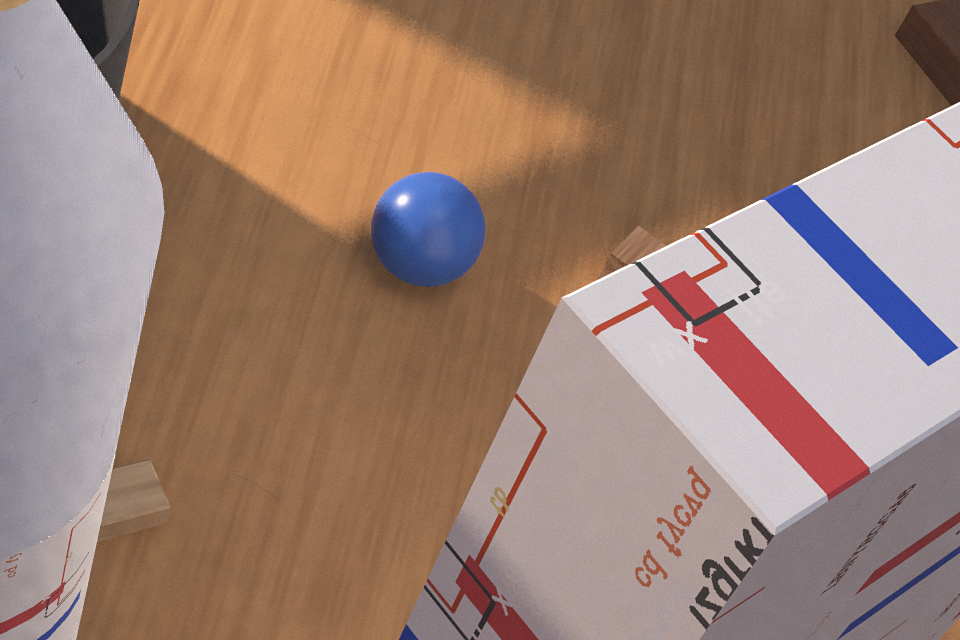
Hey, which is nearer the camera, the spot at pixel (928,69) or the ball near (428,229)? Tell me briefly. The ball near (428,229) is closest.
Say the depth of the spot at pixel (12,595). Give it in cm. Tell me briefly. Roughly 43.8 centimetres.
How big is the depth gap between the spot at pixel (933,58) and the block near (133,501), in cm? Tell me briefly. Around 26.2 centimetres deeper.
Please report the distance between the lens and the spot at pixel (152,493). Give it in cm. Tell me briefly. About 61.2 centimetres.
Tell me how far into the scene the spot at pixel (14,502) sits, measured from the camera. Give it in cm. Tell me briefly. 40.5 centimetres.
